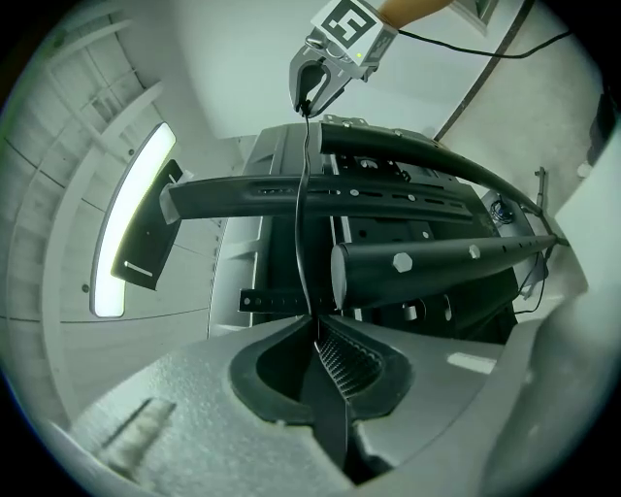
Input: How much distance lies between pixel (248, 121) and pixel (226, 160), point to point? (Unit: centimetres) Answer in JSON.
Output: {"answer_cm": 96.9}
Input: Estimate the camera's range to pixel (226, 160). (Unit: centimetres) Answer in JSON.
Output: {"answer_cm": 172.8}
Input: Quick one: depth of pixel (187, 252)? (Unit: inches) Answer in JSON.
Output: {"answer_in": 52.8}
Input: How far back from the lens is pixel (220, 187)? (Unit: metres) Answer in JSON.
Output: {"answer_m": 0.174}
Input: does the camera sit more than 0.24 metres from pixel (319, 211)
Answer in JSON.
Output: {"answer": false}
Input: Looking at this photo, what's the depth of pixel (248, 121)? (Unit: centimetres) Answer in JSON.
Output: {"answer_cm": 101.4}
